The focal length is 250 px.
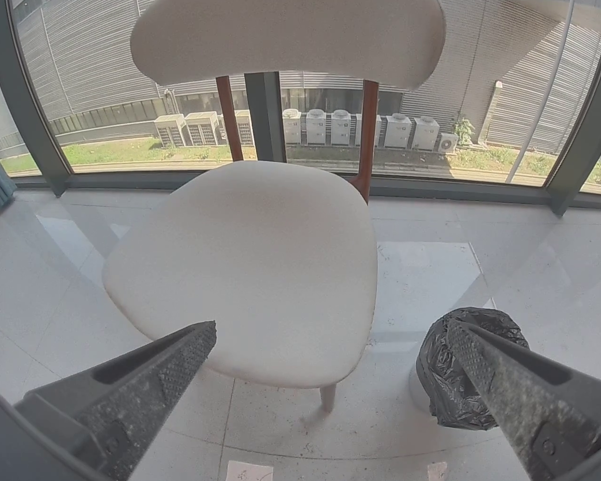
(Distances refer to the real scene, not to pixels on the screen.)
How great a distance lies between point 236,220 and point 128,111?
3.353 feet

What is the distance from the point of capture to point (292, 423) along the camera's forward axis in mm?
543

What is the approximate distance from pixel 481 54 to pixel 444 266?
78.9 centimetres

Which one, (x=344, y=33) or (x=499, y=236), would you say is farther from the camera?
(x=499, y=236)

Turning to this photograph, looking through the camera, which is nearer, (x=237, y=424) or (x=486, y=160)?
(x=237, y=424)

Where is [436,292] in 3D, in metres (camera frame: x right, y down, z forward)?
(0.434, 0.180, 0.730)

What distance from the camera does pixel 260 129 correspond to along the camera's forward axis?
768mm

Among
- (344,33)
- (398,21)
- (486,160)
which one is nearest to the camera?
(398,21)

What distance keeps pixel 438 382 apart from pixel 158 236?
51.5 centimetres

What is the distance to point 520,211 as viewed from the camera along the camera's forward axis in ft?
3.02

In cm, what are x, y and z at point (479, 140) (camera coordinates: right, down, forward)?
(76.5, -41.2, 83.7)

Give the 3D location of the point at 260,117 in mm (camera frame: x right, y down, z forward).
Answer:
(-134, -394, 734)

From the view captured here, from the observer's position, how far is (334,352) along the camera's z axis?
25.1 centimetres

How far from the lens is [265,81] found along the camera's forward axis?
65.4 cm

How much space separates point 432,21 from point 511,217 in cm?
111.4

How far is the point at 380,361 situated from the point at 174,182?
1.13m

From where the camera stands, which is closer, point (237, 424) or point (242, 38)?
point (242, 38)

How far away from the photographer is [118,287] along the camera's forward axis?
305mm

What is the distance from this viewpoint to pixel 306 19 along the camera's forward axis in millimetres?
238

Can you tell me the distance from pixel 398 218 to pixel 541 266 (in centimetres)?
64.2

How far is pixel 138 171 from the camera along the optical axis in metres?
1.17

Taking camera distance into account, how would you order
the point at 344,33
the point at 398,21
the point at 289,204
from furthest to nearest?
the point at 289,204 > the point at 344,33 > the point at 398,21

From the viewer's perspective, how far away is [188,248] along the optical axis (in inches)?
13.60
